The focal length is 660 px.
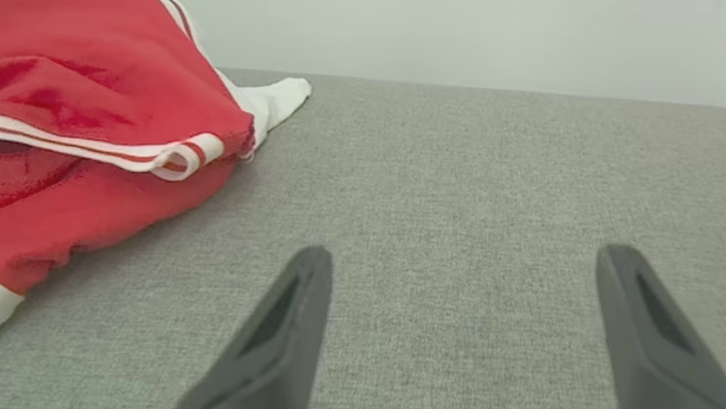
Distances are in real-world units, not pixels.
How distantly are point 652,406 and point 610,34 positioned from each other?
0.585 meters

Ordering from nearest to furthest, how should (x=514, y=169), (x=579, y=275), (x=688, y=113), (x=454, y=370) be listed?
(x=454, y=370), (x=579, y=275), (x=514, y=169), (x=688, y=113)

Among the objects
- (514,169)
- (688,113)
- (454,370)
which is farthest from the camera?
(688,113)

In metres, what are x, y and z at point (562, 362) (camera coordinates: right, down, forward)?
(0.071, 0.056, 0.226)

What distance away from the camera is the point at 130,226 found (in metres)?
0.276

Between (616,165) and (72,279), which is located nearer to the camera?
(72,279)

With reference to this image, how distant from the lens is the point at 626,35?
1.962 ft

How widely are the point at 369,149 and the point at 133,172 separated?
0.124m

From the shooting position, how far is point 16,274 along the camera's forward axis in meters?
0.246

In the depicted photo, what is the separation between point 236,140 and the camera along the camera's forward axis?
29.8 cm

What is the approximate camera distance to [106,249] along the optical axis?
0.290 meters

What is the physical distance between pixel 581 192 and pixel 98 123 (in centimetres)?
21.8

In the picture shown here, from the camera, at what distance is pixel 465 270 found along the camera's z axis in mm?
268

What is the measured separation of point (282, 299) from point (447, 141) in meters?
0.283

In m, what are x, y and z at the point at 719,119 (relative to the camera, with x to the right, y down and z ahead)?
(0.232, -0.056, 0.406)

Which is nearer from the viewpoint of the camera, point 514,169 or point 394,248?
point 394,248

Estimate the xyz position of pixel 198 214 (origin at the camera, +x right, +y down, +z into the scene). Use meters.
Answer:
(-0.073, 0.005, 0.310)

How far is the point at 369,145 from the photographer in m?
0.367

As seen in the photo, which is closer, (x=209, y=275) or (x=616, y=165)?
(x=209, y=275)

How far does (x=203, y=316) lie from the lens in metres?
0.255

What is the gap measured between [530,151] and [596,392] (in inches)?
6.82

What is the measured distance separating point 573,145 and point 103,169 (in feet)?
0.784

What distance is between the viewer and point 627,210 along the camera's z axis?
0.302m
